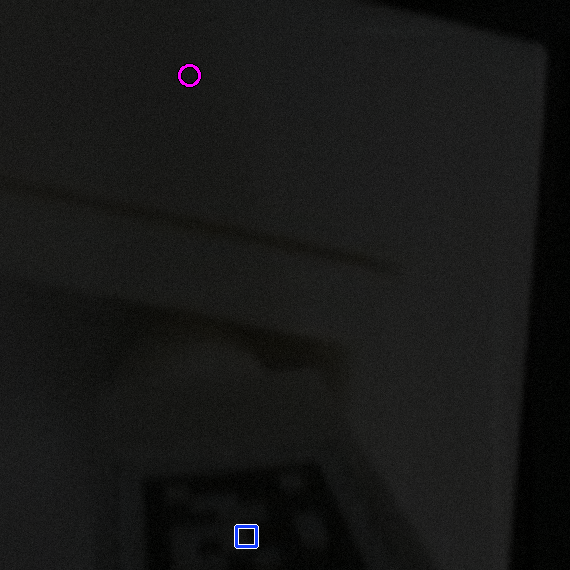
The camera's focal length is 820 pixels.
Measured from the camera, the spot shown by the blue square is 77 mm away.
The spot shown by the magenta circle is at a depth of 116 mm.
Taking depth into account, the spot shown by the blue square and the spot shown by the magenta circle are 50 mm apart.
